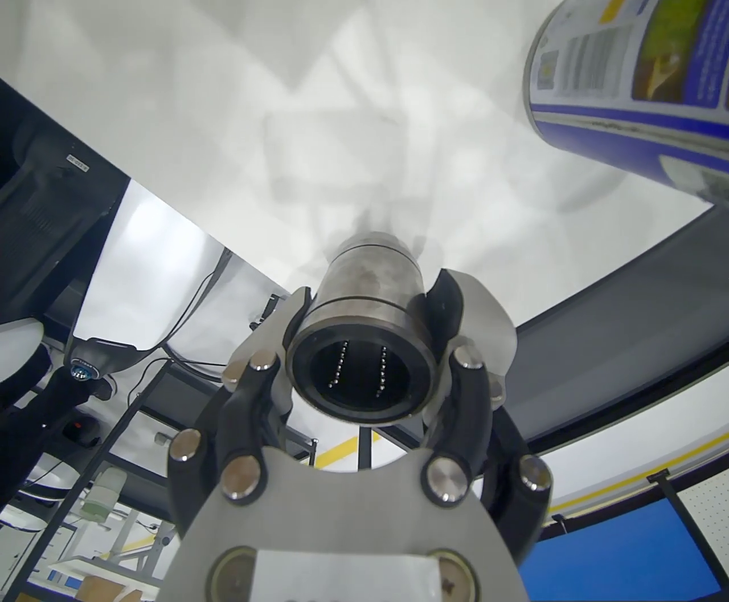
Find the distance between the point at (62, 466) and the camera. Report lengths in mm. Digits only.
1219
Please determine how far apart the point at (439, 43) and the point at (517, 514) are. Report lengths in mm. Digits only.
158
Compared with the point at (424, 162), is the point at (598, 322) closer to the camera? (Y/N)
N
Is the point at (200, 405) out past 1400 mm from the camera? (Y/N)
N
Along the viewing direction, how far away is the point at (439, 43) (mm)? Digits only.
102
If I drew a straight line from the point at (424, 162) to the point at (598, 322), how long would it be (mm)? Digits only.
471
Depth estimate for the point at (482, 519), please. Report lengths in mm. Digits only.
52
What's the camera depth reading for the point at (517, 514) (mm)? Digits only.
60
